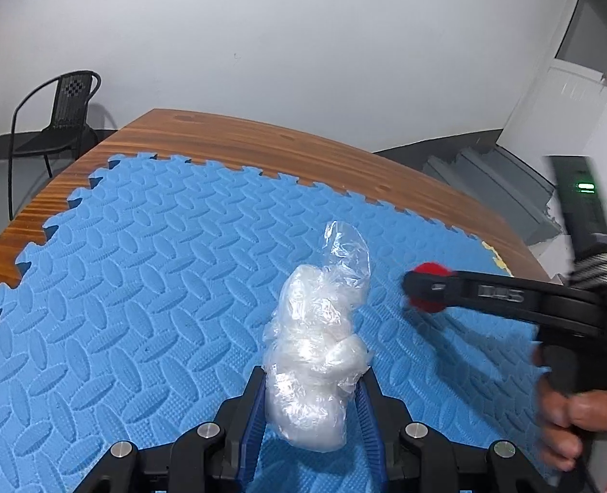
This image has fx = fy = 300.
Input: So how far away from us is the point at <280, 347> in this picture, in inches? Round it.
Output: 4
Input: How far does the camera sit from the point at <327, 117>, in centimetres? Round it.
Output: 175
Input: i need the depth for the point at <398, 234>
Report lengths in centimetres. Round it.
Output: 34
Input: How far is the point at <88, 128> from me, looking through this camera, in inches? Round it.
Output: 49
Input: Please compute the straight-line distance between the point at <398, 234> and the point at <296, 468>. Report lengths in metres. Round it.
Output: 0.28
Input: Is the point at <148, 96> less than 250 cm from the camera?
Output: yes
